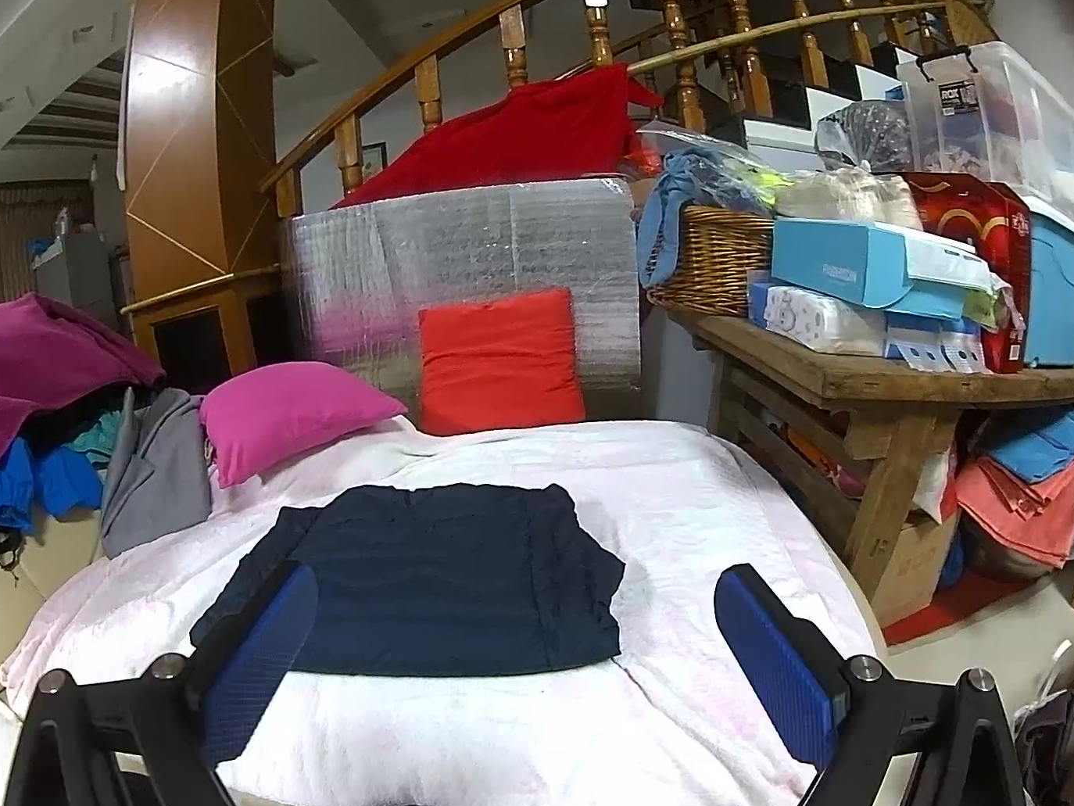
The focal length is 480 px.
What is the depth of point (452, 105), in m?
3.726
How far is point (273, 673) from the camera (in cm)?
8.3
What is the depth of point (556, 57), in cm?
336.1
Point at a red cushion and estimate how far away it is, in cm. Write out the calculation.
Location: (496, 363)
Edge pixels: (422, 371), (574, 354)
Apparent size = √((574 - 422)² + (371 - 354)²) = 153 px
Physical size ≈ 38.7 cm
Depth = focal length × physical size / apparent size = 480 × 38.7 / 153 = 121.4 cm
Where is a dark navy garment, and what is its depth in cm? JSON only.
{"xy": [449, 579], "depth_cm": 51.3}
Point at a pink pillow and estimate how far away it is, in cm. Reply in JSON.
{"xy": [270, 413], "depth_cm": 83.0}
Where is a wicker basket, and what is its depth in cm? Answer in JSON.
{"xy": [722, 244], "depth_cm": 79.9}
